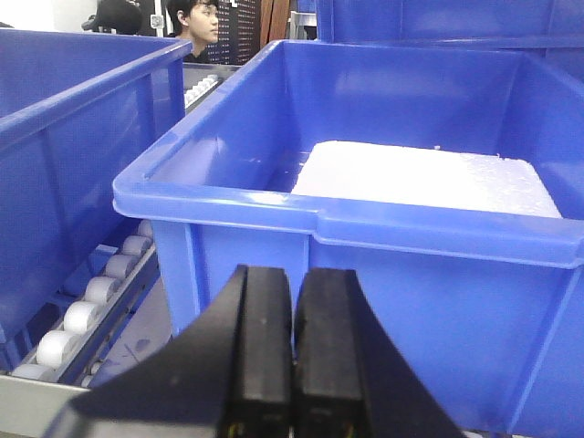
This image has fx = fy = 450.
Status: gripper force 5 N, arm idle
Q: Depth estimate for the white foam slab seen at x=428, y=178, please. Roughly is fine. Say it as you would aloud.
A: forty-six centimetres
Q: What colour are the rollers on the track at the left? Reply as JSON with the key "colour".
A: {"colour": "white"}
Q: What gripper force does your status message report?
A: The reported gripper force is 5 N.
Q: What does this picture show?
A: It shows your dark gripper in front of a blue plastic bin holding a white slab-like object, with roller tracks and other blue bins around it.
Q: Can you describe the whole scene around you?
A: Large blue plastic bins stand beside tracks of small rollers, and the bin in front of you has a white slab-like object inside. Your dark gripper fingers reach in from the bottom of the view. A person with dark hair is partly visible in the background at the upper left.
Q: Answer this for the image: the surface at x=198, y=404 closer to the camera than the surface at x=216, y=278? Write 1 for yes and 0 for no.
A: 1
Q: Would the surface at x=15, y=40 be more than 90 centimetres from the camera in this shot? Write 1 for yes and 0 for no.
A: 0
